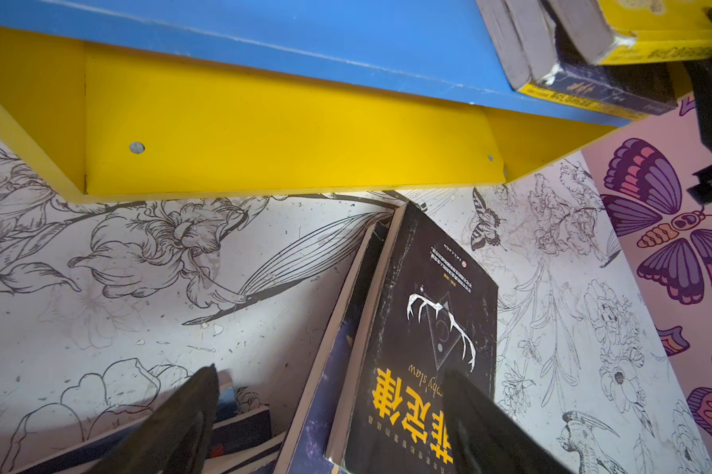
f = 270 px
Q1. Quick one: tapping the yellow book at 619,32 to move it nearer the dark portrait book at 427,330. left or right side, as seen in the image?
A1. right

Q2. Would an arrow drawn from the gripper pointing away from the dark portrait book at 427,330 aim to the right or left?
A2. left

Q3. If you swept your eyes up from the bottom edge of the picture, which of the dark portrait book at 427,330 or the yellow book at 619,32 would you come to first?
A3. the dark portrait book

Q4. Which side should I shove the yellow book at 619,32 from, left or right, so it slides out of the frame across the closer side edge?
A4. left

